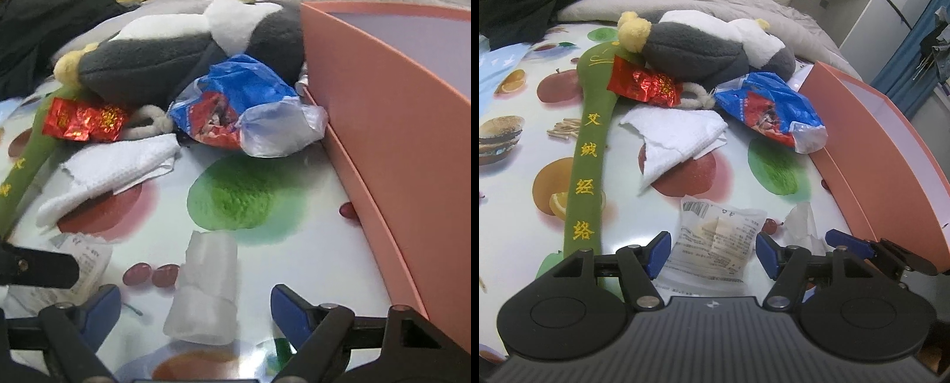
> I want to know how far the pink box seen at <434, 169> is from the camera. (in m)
Depth: 0.115 metres.
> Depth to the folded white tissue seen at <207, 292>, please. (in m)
It's 0.141 metres away.
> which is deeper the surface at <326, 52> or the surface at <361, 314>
Farther: the surface at <326, 52>
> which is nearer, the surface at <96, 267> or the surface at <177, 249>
Going with the surface at <96, 267>.
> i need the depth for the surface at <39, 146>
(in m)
Approximately 0.302 metres.
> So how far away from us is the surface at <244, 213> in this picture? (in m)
Depth: 0.234 metres.
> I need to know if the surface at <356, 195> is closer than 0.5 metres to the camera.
Yes
